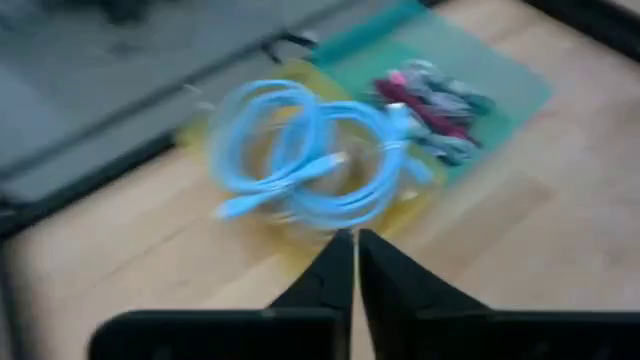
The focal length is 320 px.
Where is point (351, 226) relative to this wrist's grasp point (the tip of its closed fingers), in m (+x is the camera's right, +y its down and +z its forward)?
(0.018, 0.024, 0.212)

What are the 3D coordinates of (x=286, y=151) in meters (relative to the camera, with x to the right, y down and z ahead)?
(-0.039, -0.034, 0.346)

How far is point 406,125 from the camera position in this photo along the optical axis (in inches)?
13.71

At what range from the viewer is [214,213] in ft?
1.30

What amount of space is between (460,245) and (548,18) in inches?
17.96

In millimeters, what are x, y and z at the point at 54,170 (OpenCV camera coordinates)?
(-394, -18, 469)

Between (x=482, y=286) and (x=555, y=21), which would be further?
(x=555, y=21)

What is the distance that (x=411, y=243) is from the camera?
365 millimetres

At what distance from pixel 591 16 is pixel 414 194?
481mm

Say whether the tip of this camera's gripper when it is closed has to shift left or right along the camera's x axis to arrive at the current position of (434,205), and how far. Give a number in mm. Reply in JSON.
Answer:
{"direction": "right", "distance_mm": 124}

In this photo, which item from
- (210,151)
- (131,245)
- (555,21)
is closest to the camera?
(131,245)

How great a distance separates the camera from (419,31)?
1.782 feet

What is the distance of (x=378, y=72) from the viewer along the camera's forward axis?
49.9cm

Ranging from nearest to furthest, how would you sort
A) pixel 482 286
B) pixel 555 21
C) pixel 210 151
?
pixel 482 286
pixel 210 151
pixel 555 21

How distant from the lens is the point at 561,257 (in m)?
0.35

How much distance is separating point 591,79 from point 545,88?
2.85 inches

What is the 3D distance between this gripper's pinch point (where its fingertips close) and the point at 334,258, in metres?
0.03

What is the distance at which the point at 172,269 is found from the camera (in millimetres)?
364

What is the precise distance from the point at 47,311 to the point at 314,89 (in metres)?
0.40

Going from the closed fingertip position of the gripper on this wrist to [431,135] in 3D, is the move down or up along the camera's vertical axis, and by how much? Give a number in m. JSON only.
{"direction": "up", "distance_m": 0.082}

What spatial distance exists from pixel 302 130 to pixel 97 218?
0.931ft

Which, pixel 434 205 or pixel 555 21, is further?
pixel 555 21

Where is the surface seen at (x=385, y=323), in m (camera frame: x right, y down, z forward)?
(0.014, 0.031, 0.072)

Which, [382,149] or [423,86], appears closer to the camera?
[382,149]

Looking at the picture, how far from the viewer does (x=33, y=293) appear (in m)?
0.36

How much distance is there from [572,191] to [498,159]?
90 mm

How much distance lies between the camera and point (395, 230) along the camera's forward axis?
1.166ft
